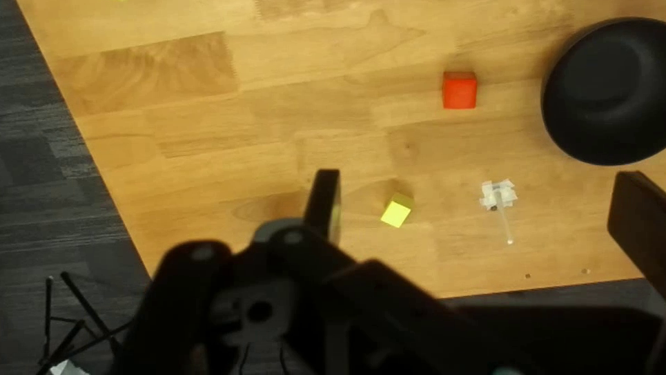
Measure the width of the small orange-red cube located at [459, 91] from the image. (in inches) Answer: 1.6 inches
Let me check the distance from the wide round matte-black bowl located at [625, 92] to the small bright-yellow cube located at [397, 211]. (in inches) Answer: 12.5 inches
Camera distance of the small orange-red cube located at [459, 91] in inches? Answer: 22.9 inches
